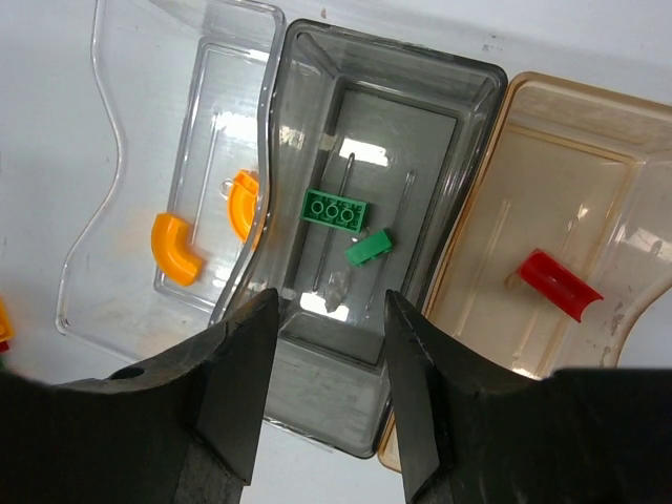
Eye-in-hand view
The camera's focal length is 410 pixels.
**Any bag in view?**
no

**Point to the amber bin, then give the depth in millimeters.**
[588, 179], 193 millimetres

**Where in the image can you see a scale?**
not in view

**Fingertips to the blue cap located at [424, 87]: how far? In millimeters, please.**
not in frame

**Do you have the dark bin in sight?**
yes

